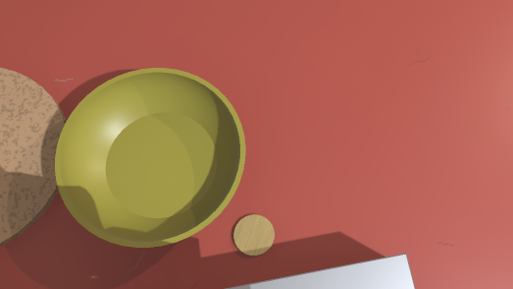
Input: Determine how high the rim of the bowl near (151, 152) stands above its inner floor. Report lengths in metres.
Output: 0.019 m.
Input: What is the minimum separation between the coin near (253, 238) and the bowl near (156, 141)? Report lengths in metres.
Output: 0.016 m.
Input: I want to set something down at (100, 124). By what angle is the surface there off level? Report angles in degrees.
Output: 47 deg.
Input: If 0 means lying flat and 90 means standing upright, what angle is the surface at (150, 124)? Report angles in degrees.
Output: 0 deg.
